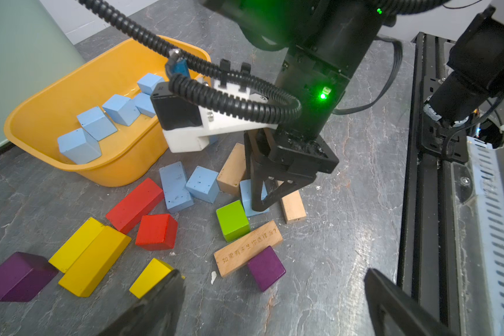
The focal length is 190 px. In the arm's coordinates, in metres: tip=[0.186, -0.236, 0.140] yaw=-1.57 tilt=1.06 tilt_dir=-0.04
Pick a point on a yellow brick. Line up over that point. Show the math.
Yellow brick: pixel (88, 270)
Spot straight below the gripper: (267, 287)
Offset right in the picture ≈ -0.182 m
Offset up in the picture ≈ 0.016 m
Picture right, in the arm's axes = (cos(yaw), sin(yaw)) = (cos(-1.57), sin(-1.57)) = (0.001, -1.000)
Picture up, in the arm's axes = (-sin(yaw), cos(yaw)) = (1.000, 0.001)
Move = offset right × picture right + offset up × picture up = -0.182 × (0.001, -1.000) + 0.016 × (1.000, 0.001) = (0.016, 0.182) m
Target = tip + move = (0.186, -0.236) + (0.016, 0.182) = (0.202, -0.054) m
Length of the move = √(0.016² + 0.182²) = 0.183 m
Already lined up (within 0.02 m)? 0.183 ≥ 0.02, so no
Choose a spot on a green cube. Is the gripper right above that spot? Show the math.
Green cube: pixel (233, 220)
Spot straight below the gripper: (267, 287)
Offset right in the picture ≈ -0.038 m
Offset up in the picture ≈ 0.060 m
Picture right, in the arm's axes = (cos(yaw), sin(yaw)) = (cos(-1.57), sin(-1.57)) = (0.001, -1.000)
Picture up, in the arm's axes = (-sin(yaw), cos(yaw)) = (1.000, 0.001)
Move = offset right × picture right + offset up × picture up = -0.038 × (0.001, -1.000) + 0.060 × (1.000, 0.001) = (0.060, 0.038) m
Target = tip + move = (0.186, -0.236) + (0.060, 0.038) = (0.246, -0.198) m
Length of the move = √(0.060² + 0.038²) = 0.071 m
Lined up (within 0.02 m)? 0.071 ≥ 0.02, so no
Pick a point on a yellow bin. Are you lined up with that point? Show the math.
Yellow bin: pixel (55, 102)
Spot straight below the gripper: (267, 287)
Offset right in the picture ≈ -0.292 m
Offset up in the picture ≈ 0.204 m
Picture right, in the arm's axes = (cos(yaw), sin(yaw)) = (cos(-1.57), sin(-1.57)) = (0.001, -1.000)
Picture up, in the arm's axes = (-sin(yaw), cos(yaw)) = (1.000, 0.001)
Move = offset right × picture right + offset up × picture up = -0.292 × (0.001, -1.000) + 0.204 × (1.000, 0.001) = (0.204, 0.292) m
Target = tip + move = (0.186, -0.236) + (0.204, 0.292) = (0.390, 0.056) m
Length of the move = √(0.204² + 0.292²) = 0.356 m
Lined up (within 0.02 m)? 0.356 ≥ 0.02, so no
